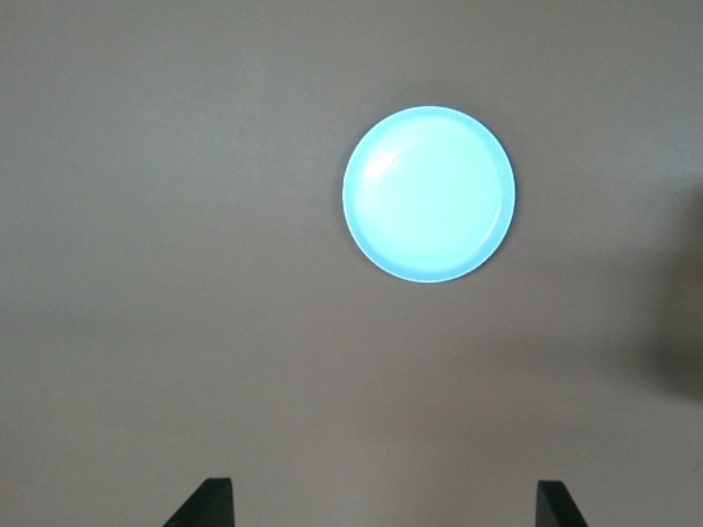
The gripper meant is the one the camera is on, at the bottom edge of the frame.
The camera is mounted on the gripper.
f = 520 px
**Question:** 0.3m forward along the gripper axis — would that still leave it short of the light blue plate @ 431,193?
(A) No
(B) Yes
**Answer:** B

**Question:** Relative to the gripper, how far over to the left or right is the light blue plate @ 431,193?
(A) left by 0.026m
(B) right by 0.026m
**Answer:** B

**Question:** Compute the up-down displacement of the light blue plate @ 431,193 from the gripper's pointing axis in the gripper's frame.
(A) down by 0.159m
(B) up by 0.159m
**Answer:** B

